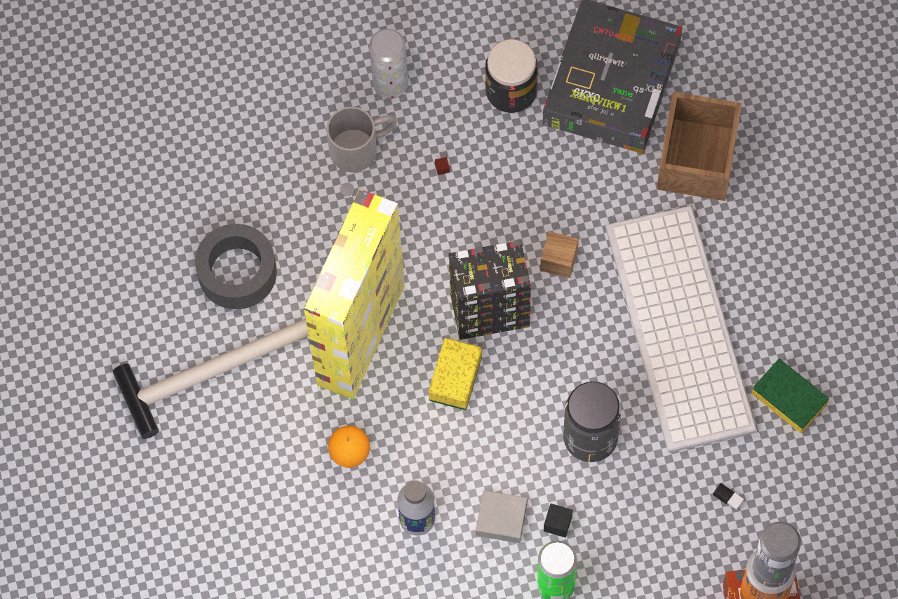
* **measured depth of the box @ (356, 294) (meters):** 4.0
* **depth at the sponge @ (455, 374) (meters):** 4.3
* **the sponge @ (455, 374) → the keyboard @ (680, 329) length (meters):** 0.3
* **the keyboard @ (680, 329) depth estimate (meters):** 4.3
* **depth at the point at (739, 139) (meters):** 4.4
* **the point at (321, 553) distance from lens (meters):** 4.2
* **camera range to the point at (655, 271) (meters):** 4.3
